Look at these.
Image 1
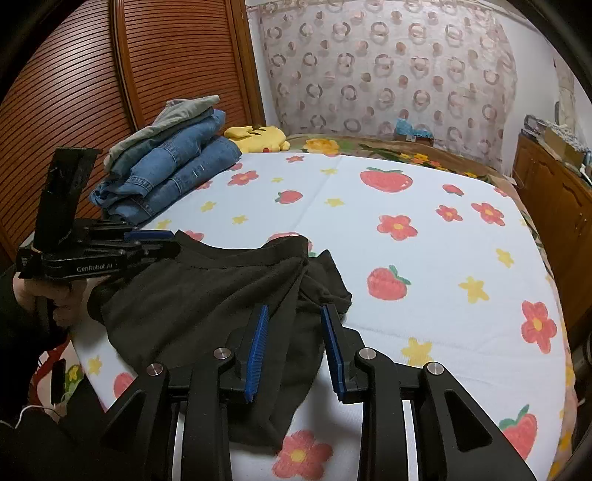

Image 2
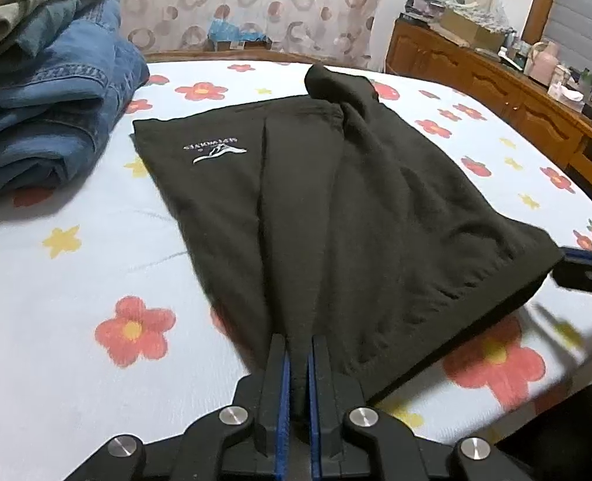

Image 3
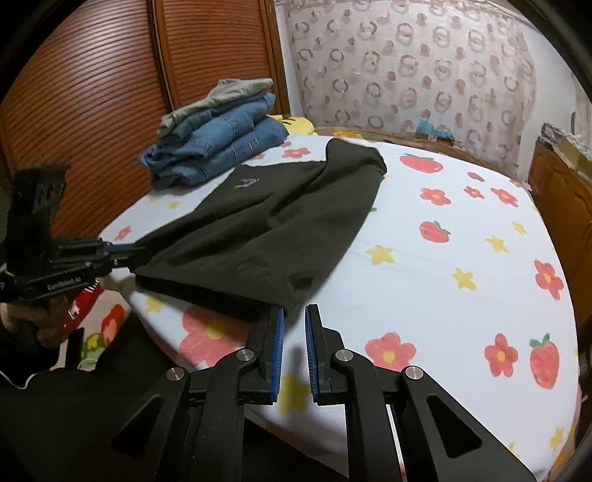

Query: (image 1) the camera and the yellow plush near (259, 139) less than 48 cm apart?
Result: No.
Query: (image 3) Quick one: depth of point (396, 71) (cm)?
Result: 133.6 cm.
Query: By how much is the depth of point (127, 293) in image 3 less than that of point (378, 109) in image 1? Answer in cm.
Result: 134.2 cm.
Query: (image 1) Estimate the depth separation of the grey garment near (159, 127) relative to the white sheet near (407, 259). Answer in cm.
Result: 8.8 cm.
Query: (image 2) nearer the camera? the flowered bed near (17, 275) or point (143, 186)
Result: The flowered bed near (17, 275).
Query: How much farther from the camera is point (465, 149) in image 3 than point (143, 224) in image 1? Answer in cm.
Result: 112.7 cm.
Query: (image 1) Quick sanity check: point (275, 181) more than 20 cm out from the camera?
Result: Yes.
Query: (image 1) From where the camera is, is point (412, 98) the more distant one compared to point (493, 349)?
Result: Yes.
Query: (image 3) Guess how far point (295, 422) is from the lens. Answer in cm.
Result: 11.5 cm.
